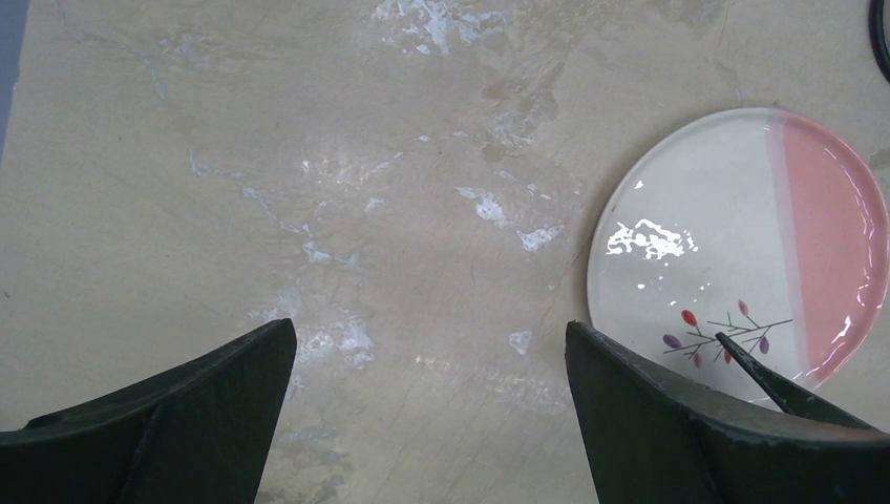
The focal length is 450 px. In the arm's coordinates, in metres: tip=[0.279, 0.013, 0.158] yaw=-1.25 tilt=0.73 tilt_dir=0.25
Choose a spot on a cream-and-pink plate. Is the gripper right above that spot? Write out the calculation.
Cream-and-pink plate: at (740, 247)
Going straight down, the gripper lands at: (423, 265)
Offset right in the image ≈ 0.217 m
Offset up in the image ≈ 0.013 m
Image right, in the arm's axes = (cos(yaw), sin(yaw)) = (cos(-1.25), sin(-1.25)) = (0.315, -0.949)
Image up, in the arm's axes = (-sin(yaw), cos(yaw)) = (0.949, 0.315)
Move = offset right · image right + offset up · image up = 0.217 · (0.315, -0.949) + 0.013 · (0.949, 0.315) = (0.081, -0.202) m
Target = tip + move = (0.279, 0.013) + (0.081, -0.202) = (0.360, -0.189) m
Length of the move = √(0.081² + (-0.202)²) = 0.218 m
Lined up (within 0.02 m)? 0.218 ≥ 0.02, so no
